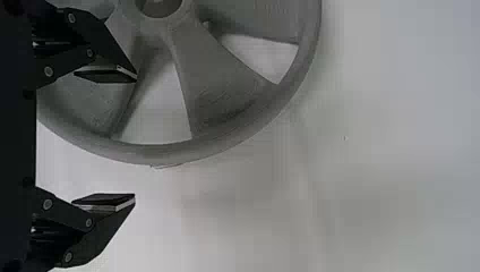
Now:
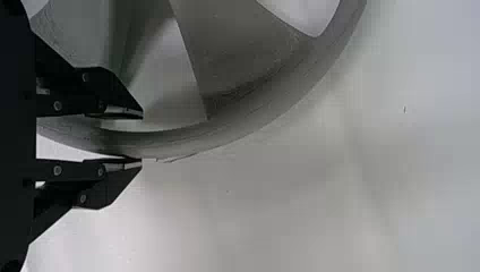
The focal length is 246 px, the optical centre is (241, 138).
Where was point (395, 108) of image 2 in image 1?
[339, 134]
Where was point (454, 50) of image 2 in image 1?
[384, 93]
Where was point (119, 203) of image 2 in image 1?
hidden
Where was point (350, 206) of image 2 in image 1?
[302, 208]
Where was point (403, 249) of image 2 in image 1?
[343, 245]
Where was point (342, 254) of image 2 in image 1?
[295, 246]
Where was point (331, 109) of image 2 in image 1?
[290, 133]
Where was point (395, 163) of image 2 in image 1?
[338, 177]
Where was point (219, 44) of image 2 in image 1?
[207, 81]
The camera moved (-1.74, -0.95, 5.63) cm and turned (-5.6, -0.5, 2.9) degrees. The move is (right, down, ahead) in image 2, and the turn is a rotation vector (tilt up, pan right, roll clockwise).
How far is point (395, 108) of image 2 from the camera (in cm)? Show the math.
Same point in image 1: (339, 134)
Lens distortion: small
With the camera's turn undone = (339, 134) rotated by (5.6, 0.5, -2.9) degrees = (341, 105)
Shift in x = 341 - 395 = -54 px
Pixels from centre = 341 - 241 = 100 px
Depth = (focal length * move right - pixels from centre * move ahead) / shift = (246 * (-1.74) - 100 * 5.63) / (-54) = (-428.04 - 563) / (-54) = -991.04 / (-54) = 18.4 cm
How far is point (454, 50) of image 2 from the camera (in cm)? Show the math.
Same point in image 1: (384, 93)
Lens distortion: small
With the camera's turn undone = (384, 93) rotated by (5.6, 0.5, -2.9) degrees = (387, 60)
Shift in x = 387 - 454 = -67 px
Pixels from centre = 387 - 241 = 146 px
Depth = (focal length * move right - pixels from centre * move ahead) / shift = (246 * (-1.74) - 146 * 5.63) / (-67) = (-428.04 - 821.98) / (-67) = -1250.02 / (-67) = 18.7 cm
